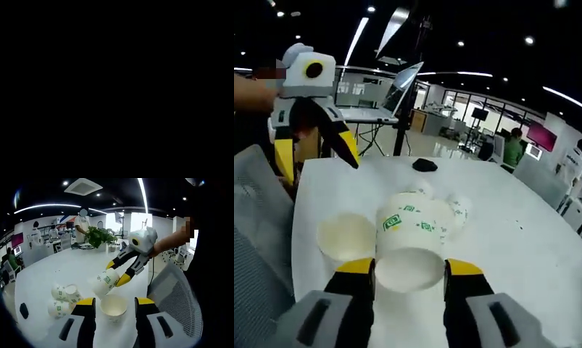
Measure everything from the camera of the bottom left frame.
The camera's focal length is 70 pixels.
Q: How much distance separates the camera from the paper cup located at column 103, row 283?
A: 0.190 m
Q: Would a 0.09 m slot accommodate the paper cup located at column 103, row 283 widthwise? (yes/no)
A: Yes
